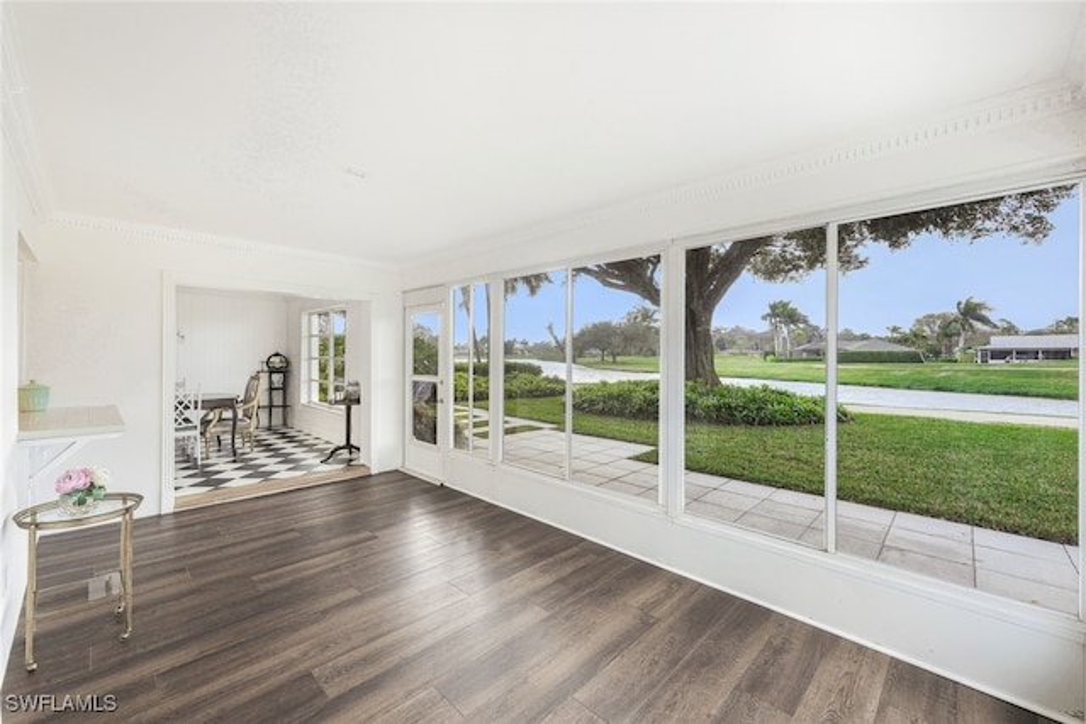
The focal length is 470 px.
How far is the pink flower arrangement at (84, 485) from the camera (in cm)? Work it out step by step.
Opposite edges: (55, 487), (107, 487)
Real size ≈ 25.5 cm
Size in the image = 107 - 55 = 52 px
Depth = focal length × real size / size in the image = 470 × 25.5 / 52 = 230.5 cm
